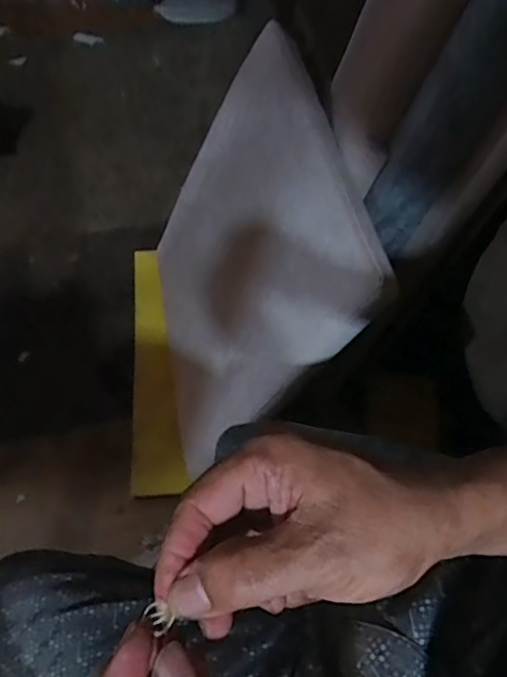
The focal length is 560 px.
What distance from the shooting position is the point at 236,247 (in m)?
1.118

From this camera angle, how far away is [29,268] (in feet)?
5.089

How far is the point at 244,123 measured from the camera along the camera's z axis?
1.160 m

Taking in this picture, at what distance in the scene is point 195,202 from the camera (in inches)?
53.71

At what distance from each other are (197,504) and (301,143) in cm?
83.1

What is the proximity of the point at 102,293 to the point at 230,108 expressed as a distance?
0.629 meters

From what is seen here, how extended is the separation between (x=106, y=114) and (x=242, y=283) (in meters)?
1.189

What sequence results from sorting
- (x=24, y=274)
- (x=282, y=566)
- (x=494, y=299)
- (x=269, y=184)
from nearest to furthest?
1. (x=282, y=566)
2. (x=494, y=299)
3. (x=269, y=184)
4. (x=24, y=274)

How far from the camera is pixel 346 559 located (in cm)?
21.6

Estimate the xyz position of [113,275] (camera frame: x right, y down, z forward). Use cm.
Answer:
(-39.6, -17.9, 158.4)

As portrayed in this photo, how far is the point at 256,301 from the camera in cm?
102.2

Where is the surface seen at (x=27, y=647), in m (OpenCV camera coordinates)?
(-0.169, 0.230, 0.417)

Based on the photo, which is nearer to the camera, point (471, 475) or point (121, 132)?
point (471, 475)

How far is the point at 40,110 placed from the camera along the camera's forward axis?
199.5cm

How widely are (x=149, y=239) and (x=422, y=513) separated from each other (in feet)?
4.742

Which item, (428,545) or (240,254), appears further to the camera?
(240,254)

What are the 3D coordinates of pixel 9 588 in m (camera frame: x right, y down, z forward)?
(-0.196, 0.201, 0.450)

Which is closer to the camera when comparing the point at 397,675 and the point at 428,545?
the point at 428,545

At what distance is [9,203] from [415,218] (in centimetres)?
138.5

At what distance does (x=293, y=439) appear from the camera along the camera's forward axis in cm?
24.0

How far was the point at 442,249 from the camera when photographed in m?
0.993

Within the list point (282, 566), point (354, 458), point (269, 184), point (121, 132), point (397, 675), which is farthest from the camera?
point (121, 132)

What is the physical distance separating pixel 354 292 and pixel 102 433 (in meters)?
0.777
